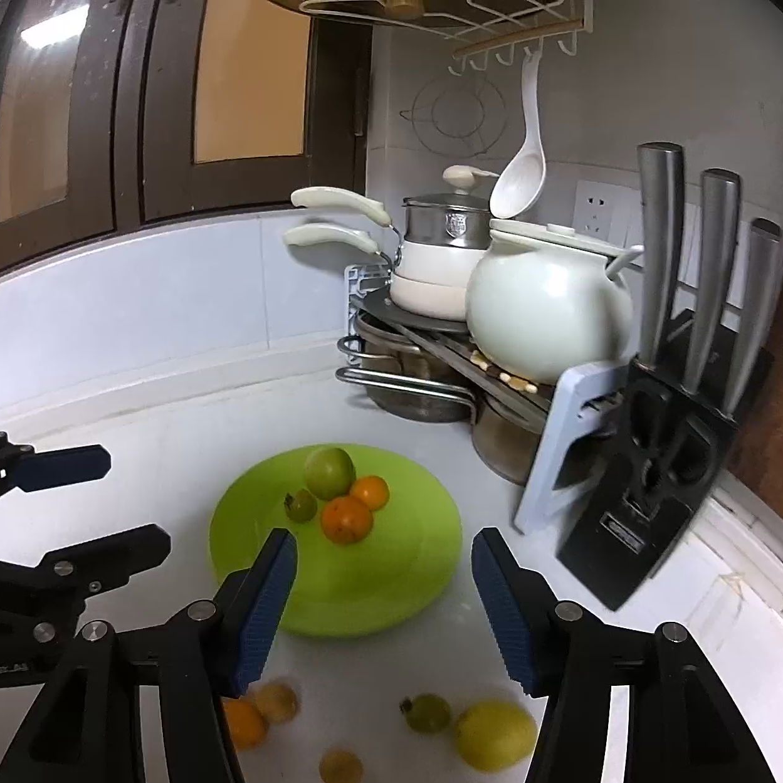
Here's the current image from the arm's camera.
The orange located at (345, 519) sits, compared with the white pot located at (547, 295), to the left in the photo.
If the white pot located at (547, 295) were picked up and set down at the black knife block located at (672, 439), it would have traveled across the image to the right.
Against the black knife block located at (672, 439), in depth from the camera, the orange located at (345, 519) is farther.
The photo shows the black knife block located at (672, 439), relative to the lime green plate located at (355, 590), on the right.
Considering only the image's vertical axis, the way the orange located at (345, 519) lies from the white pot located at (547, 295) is down.
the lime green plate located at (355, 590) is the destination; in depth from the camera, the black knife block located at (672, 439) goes farther
